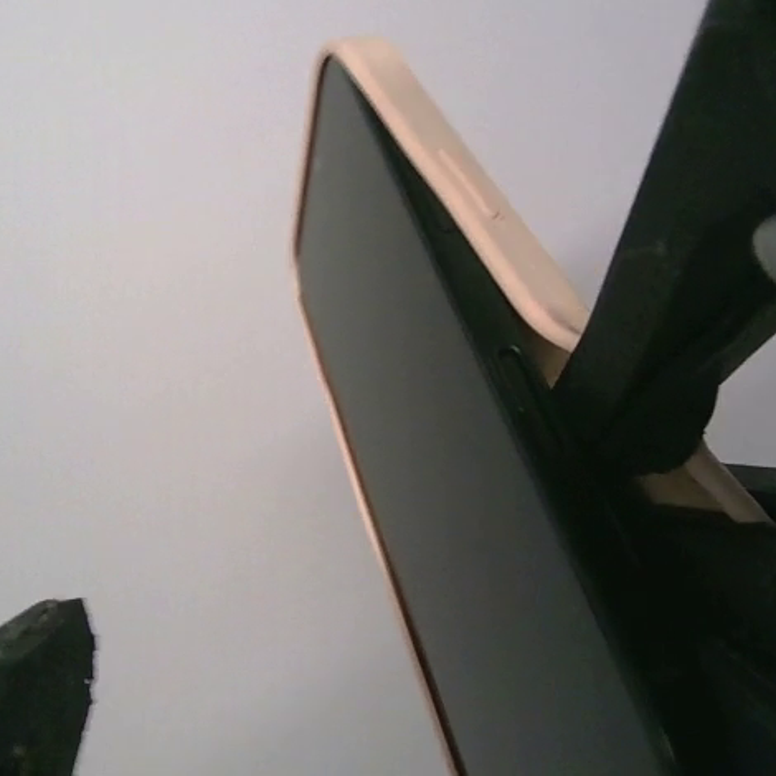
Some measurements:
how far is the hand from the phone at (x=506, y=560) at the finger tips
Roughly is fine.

1 in.

